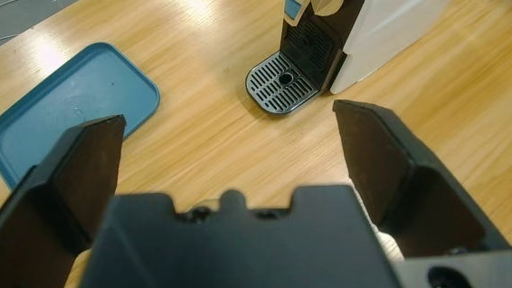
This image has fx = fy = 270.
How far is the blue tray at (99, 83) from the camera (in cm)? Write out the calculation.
Physical size ≈ 24.3 cm
Edges: (0, 173), (137, 68)
Apparent size = √((137 − 0)² + (173 − 68)²) = 173 px
Depth = focal length × physical size ÷ apparent size = 270 × 24.3 ÷ 173 = 37.9 cm
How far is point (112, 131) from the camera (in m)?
0.108
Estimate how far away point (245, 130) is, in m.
0.373
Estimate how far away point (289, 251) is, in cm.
4.7
